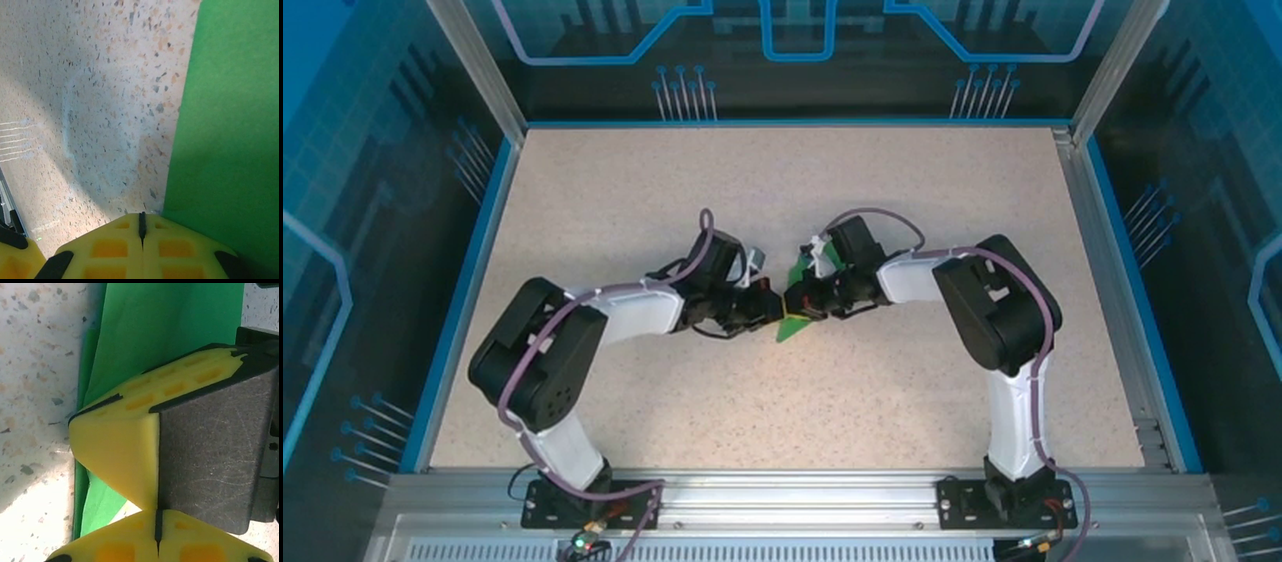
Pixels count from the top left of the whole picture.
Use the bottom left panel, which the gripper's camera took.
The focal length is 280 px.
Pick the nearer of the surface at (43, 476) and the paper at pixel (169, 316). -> The surface at (43, 476)
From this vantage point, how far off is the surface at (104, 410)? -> 9.5 cm
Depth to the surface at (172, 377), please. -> 9.9 cm
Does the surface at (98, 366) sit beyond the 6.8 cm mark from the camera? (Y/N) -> Y
